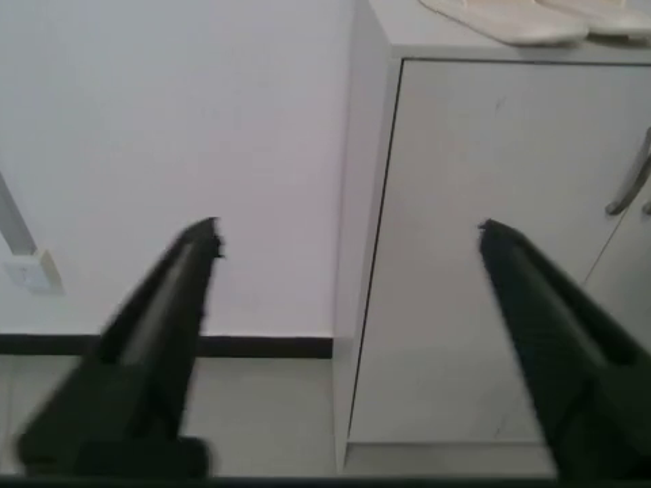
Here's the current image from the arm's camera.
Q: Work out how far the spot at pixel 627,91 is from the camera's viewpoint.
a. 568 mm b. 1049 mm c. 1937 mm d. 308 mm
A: d
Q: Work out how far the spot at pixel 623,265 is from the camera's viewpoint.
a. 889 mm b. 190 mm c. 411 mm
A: c
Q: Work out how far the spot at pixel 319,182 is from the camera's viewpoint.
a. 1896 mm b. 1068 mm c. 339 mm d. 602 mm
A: d
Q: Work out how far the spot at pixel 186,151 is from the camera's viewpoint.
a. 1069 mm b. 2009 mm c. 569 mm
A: c
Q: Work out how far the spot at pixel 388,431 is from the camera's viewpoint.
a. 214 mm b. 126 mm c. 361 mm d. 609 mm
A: d
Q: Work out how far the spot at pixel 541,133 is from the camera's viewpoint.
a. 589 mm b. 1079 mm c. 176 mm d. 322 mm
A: d
